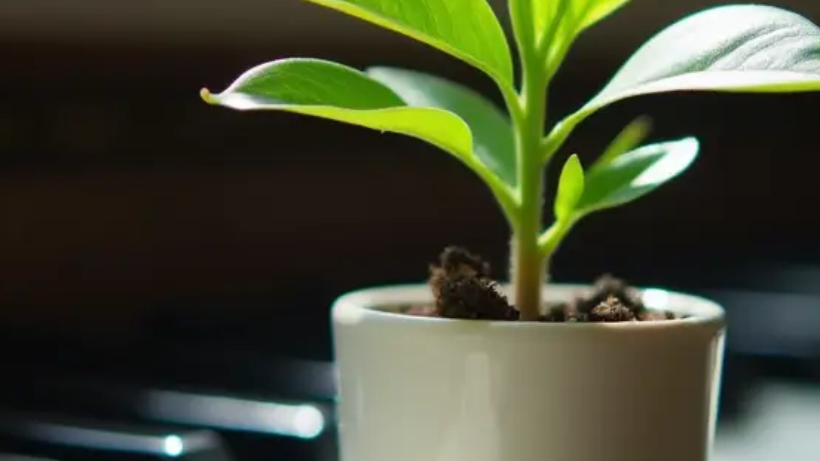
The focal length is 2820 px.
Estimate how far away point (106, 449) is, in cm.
29.7
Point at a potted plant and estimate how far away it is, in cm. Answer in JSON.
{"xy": [525, 371], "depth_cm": 26.1}
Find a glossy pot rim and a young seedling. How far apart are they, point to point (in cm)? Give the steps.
Glossy pot rim: at (557, 293), depth: about 29.9 cm
Young seedling: at (542, 24), depth: about 27.6 cm
Gap across the image: about 2.7 cm
Depth gap = 29.9 - 27.6 = 2.3 cm
Total distance = sqrt(gap across the image^2 + depth gap^2) = sqrt(2.7^2 + 2.3^2) = 3.5 cm
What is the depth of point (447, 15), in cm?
27.0
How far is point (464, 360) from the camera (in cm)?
26.2
